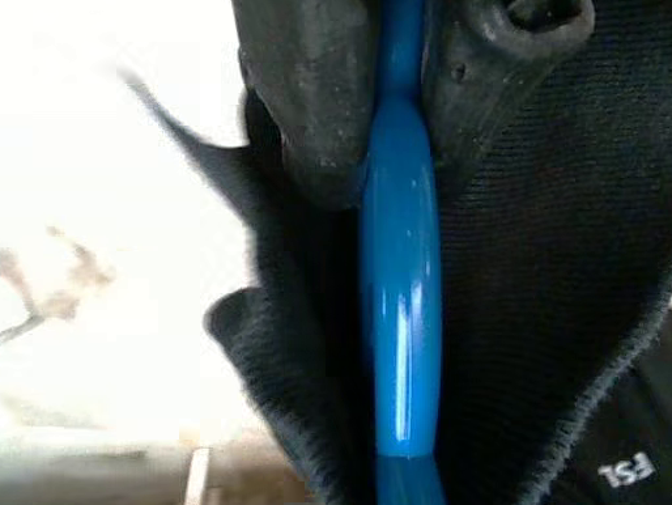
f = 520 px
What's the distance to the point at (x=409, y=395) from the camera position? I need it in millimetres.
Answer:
From where the picture was taken, the point at (x=409, y=395) is about 73 mm away.
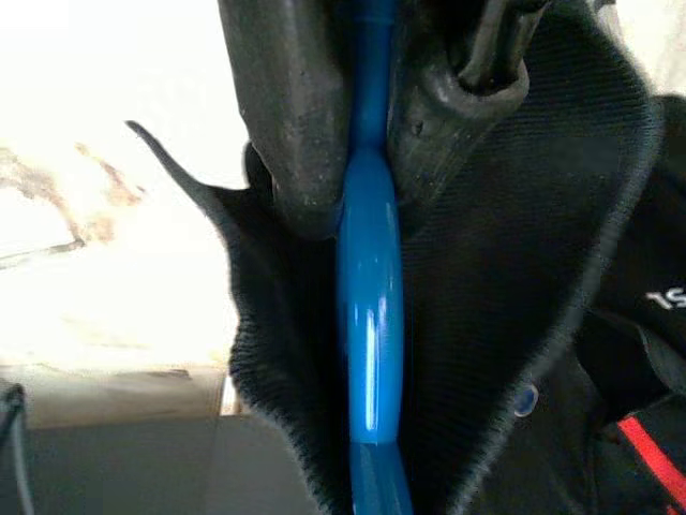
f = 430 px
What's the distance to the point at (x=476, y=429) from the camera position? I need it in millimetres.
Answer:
From where the picture was taken, the point at (x=476, y=429) is about 77 mm away.
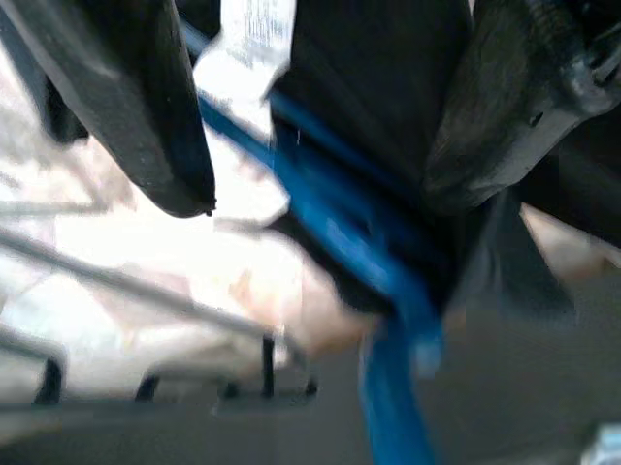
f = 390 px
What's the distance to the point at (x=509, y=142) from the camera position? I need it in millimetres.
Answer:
From where the picture was taken, the point at (x=509, y=142) is about 67 mm away.
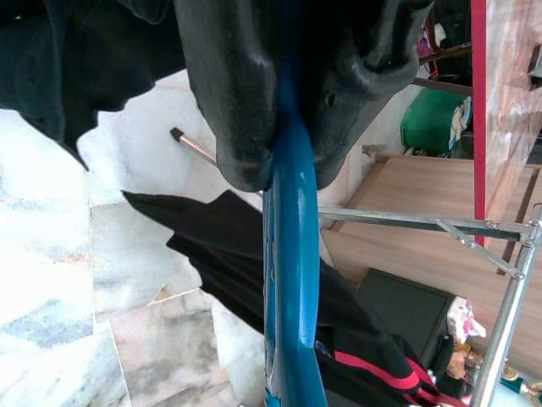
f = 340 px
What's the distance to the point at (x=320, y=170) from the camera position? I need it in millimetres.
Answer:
From where the picture was taken, the point at (x=320, y=170) is about 81 mm away.
